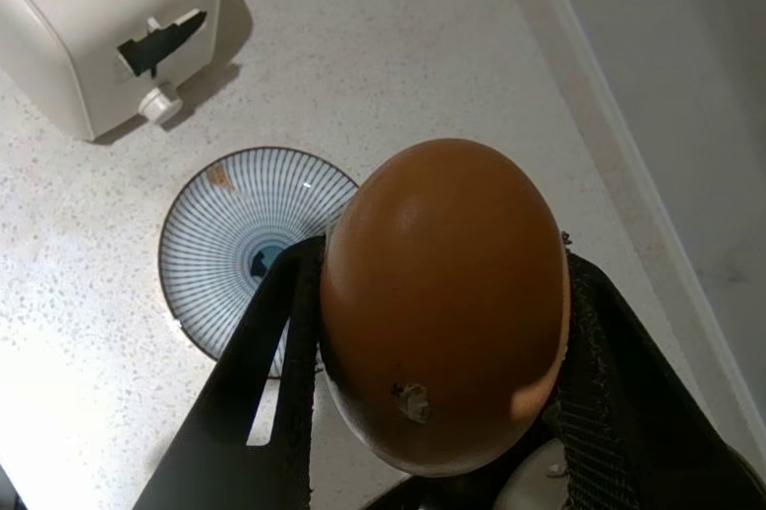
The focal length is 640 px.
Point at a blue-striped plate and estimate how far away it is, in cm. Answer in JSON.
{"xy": [246, 236], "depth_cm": 47.8}
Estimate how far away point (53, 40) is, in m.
0.323
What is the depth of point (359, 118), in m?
0.523
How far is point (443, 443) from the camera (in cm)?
10.7
